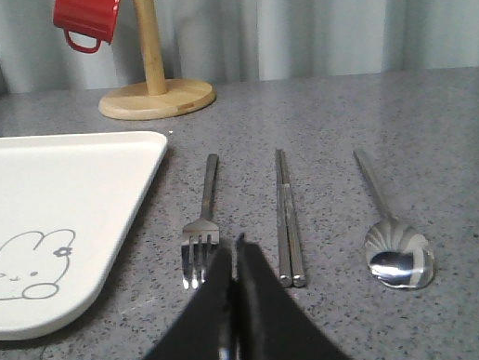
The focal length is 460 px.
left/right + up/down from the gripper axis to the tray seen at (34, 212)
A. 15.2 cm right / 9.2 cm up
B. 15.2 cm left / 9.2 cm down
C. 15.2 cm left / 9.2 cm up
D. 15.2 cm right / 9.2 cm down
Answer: B
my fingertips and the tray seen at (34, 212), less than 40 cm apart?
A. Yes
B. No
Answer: A
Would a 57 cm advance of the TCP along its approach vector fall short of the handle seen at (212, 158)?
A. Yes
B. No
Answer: B
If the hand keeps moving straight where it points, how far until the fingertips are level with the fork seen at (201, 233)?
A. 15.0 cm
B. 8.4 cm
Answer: A
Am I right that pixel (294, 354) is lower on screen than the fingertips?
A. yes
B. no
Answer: A
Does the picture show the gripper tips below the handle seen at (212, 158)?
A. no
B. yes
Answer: B
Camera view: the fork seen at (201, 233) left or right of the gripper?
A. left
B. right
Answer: A
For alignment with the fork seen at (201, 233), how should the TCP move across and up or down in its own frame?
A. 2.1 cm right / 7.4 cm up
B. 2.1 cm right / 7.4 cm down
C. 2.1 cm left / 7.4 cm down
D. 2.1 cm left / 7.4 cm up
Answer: C
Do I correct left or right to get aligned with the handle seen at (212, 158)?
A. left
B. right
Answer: A
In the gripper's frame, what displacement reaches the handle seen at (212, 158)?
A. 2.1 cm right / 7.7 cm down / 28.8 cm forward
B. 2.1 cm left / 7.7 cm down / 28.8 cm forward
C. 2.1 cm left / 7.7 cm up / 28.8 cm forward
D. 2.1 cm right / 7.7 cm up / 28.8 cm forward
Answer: B
